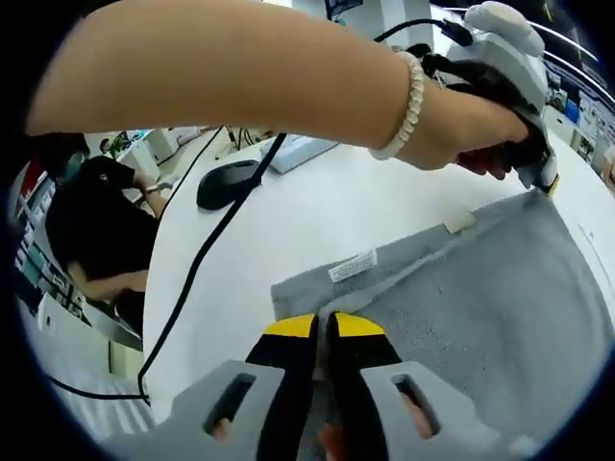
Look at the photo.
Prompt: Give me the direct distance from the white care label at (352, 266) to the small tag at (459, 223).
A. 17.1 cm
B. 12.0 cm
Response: B

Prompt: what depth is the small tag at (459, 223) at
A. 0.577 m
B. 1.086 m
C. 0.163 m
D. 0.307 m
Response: C

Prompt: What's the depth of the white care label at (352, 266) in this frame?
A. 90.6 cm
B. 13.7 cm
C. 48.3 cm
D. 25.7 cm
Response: B

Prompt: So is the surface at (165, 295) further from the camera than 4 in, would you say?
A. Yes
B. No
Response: A

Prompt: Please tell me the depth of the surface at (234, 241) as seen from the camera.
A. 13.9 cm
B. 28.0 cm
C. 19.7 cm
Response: C

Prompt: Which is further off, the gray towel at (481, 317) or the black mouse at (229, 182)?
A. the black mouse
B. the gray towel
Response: A

